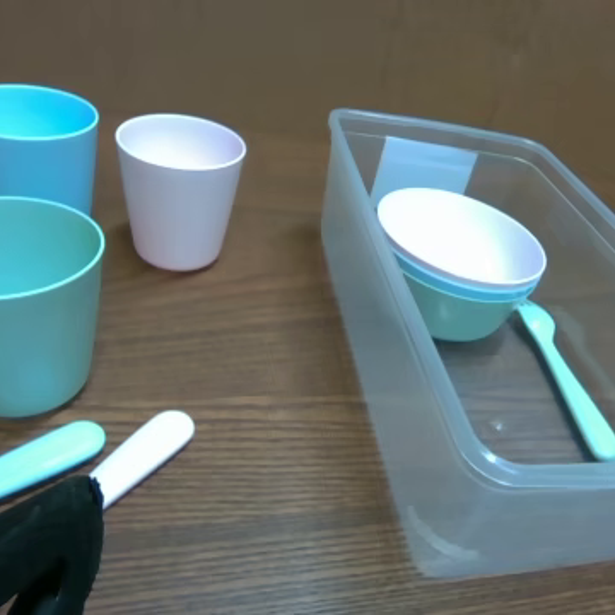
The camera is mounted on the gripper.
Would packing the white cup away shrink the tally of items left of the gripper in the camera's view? Yes
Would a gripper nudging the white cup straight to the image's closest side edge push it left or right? Left
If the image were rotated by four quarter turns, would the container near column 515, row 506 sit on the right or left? Right
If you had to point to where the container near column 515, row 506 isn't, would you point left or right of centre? Left
